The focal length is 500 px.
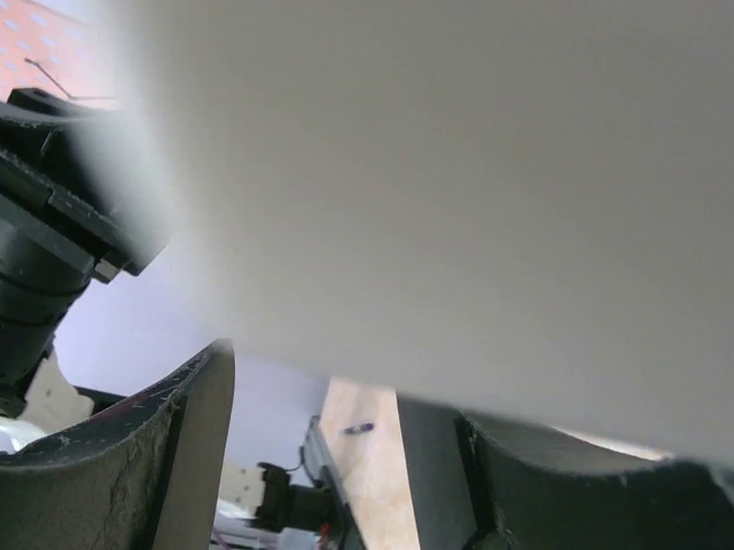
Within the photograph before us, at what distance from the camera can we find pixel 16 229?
0.21m

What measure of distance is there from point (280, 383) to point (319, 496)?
1.115 ft

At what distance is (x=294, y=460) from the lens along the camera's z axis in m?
1.05

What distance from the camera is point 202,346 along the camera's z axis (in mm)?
973

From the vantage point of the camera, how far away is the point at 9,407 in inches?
12.17

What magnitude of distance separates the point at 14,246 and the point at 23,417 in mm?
189

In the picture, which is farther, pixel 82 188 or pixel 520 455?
pixel 82 188

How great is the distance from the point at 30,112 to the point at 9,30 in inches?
19.99

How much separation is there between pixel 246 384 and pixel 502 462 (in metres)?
1.00

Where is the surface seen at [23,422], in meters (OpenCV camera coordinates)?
(-0.253, 0.109, 0.342)

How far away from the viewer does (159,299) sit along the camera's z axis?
944 mm

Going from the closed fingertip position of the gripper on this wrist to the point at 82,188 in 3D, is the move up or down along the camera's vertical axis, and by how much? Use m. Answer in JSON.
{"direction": "up", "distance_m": 0.059}

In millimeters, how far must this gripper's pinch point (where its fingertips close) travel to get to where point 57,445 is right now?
85

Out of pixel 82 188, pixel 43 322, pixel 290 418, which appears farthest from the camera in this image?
pixel 290 418

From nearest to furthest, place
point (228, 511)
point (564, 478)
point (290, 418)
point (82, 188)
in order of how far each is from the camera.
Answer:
point (564, 478) < point (82, 188) < point (228, 511) < point (290, 418)

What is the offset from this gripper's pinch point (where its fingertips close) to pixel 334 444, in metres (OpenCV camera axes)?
(-0.041, 0.268, 0.698)

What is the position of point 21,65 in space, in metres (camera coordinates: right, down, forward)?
(-0.469, -0.284, 0.631)

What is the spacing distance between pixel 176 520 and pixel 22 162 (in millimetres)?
182

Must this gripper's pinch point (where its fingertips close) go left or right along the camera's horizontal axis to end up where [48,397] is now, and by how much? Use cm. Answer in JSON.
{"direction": "left", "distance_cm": 23.5}

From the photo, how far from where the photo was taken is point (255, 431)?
102.2cm

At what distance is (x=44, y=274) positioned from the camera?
0.23 meters

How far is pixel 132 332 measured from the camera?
934 millimetres

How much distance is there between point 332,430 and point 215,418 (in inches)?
31.67

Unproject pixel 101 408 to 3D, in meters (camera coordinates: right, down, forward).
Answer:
(-0.272, 0.137, 0.484)

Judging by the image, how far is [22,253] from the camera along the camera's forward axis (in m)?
0.22

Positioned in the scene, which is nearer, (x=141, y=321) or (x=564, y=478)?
(x=564, y=478)

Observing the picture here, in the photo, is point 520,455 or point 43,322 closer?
point 520,455
